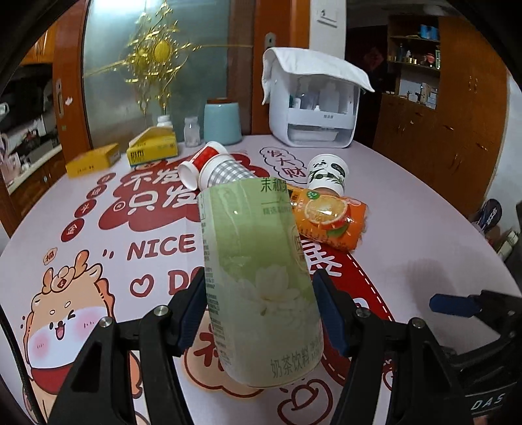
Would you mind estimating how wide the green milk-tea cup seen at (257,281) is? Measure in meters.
My estimate is 0.050 meters.
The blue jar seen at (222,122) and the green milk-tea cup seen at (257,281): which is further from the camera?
The blue jar, I'd say.
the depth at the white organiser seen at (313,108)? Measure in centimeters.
48.9 centimeters or so.
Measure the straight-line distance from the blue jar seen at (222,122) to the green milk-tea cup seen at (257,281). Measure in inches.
It's about 20.7 inches.
